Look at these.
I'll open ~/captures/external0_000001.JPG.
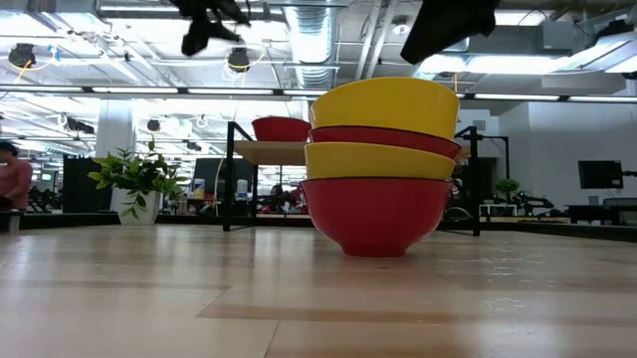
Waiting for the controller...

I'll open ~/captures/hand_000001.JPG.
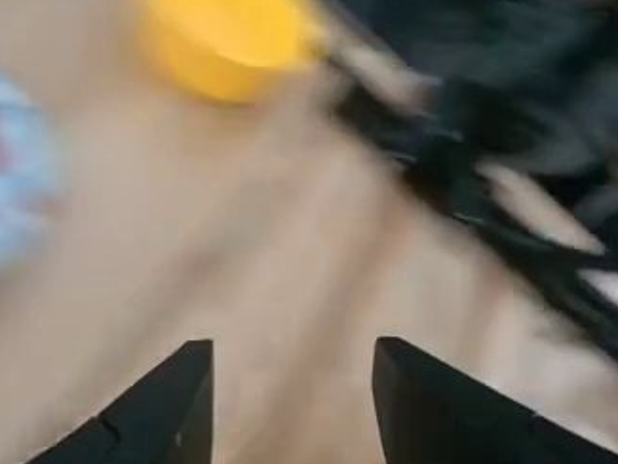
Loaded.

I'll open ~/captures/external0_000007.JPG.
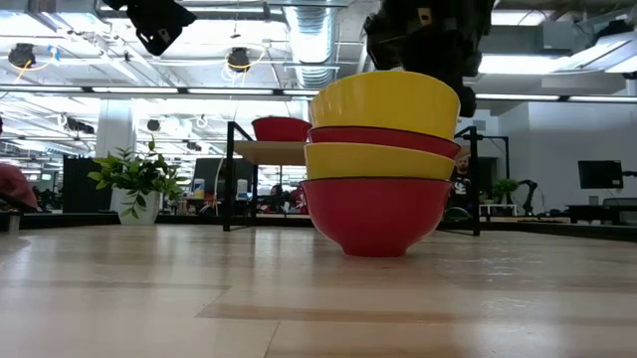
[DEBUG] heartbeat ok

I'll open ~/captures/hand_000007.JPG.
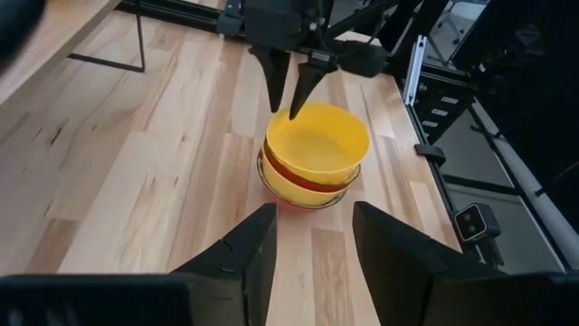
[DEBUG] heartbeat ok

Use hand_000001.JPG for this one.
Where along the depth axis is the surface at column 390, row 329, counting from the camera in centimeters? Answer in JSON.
{"result_cm": 59.3}

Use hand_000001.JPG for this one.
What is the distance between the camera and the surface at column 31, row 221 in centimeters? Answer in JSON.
{"result_cm": 27.5}

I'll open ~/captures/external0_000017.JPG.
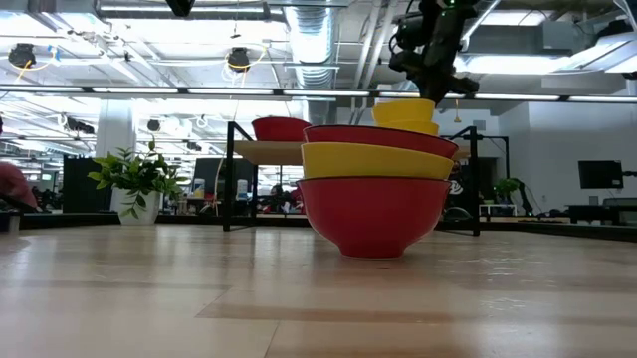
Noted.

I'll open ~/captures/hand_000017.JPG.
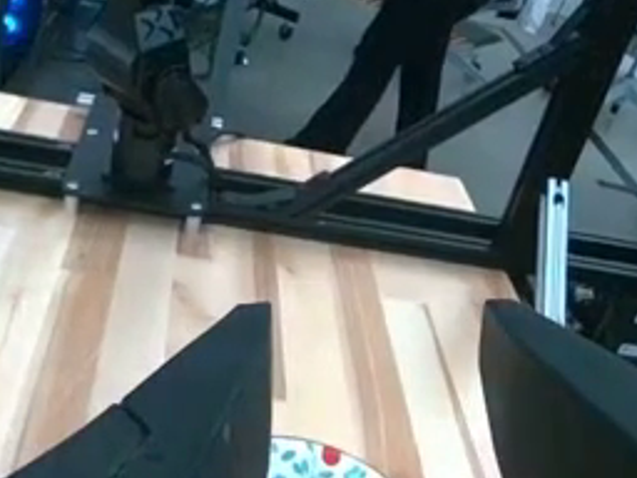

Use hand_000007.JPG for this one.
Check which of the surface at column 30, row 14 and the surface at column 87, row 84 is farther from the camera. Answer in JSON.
{"result": "surface at column 87, row 84"}

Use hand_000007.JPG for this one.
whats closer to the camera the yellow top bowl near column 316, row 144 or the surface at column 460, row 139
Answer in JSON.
{"result": "yellow top bowl near column 316, row 144"}

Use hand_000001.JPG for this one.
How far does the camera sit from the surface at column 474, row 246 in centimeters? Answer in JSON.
{"result_cm": 74.7}

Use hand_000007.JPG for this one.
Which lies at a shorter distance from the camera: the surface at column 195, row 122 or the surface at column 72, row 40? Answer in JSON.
{"result": "surface at column 72, row 40"}

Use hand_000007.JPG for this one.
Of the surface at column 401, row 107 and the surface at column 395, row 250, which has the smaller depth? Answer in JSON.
{"result": "surface at column 395, row 250"}

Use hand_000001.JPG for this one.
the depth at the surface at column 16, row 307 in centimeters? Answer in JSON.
{"result_cm": 25.0}

